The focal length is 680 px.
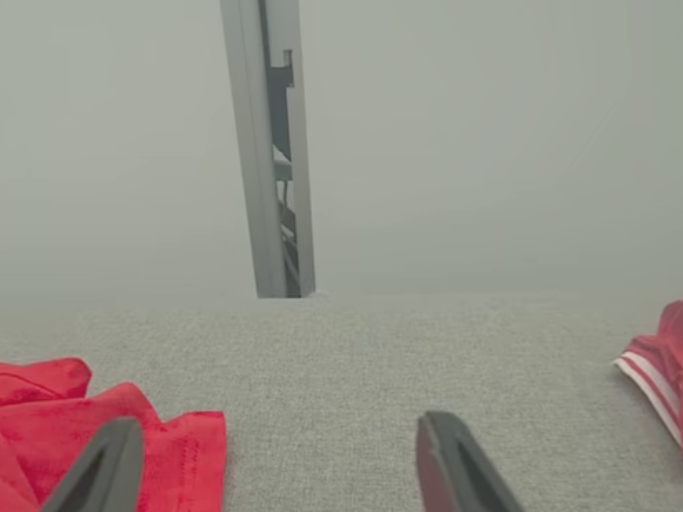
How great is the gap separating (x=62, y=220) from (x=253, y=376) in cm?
49.5

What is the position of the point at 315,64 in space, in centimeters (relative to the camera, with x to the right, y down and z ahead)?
(-2.8, -18.9, 70.3)

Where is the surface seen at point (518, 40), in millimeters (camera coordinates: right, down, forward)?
(164, -201, 690)

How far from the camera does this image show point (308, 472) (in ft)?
0.941

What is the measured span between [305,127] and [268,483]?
1.646 ft

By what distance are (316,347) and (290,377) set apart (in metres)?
0.038

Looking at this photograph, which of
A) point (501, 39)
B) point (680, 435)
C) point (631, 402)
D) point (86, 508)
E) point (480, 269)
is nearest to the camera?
point (86, 508)

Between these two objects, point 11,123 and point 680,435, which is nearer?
point 680,435

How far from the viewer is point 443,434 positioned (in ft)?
0.330

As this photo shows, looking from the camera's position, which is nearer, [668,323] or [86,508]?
[86,508]

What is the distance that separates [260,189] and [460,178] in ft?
0.693

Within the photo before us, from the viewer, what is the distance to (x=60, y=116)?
72.2 centimetres

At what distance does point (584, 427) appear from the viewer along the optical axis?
317 millimetres

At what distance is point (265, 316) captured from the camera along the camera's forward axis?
443mm

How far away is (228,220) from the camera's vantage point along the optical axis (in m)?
0.764

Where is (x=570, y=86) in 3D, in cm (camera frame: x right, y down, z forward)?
(21.8, -16.1, 70.3)

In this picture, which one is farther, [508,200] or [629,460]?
[508,200]

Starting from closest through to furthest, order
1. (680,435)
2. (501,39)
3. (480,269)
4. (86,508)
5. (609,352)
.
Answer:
1. (86,508)
2. (680,435)
3. (609,352)
4. (501,39)
5. (480,269)

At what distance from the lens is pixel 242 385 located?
357 mm

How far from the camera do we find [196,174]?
744 millimetres

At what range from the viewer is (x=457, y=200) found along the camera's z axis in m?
0.752

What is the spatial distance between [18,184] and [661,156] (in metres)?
0.678

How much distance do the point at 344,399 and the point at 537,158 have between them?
1.533 ft
